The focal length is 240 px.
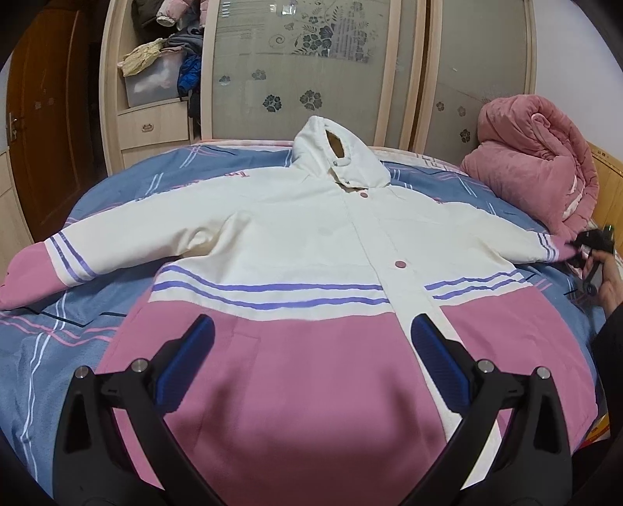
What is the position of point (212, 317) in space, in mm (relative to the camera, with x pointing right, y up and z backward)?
(-82, -57, -179)

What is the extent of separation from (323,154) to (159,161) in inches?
17.69

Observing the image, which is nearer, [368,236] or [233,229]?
[233,229]

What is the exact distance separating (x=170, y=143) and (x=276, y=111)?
1.767 ft

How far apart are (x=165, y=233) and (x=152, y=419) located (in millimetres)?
226

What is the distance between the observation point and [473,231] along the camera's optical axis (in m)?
0.365

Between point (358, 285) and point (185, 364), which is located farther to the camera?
point (358, 285)

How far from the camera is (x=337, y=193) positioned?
0.414 m

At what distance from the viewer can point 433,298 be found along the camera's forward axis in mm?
243

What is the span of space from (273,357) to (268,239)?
148mm

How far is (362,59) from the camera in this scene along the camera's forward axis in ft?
2.516

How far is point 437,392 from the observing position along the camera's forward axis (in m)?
0.145

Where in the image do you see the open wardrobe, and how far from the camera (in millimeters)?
(163, 74), 728 millimeters

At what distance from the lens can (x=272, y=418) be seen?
0.122 m

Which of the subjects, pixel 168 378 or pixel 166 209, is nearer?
pixel 168 378

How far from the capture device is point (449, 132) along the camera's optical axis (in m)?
0.975

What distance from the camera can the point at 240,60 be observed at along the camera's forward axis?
2.381 ft

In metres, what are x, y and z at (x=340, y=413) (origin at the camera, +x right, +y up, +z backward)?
(0.019, -0.110, -0.130)
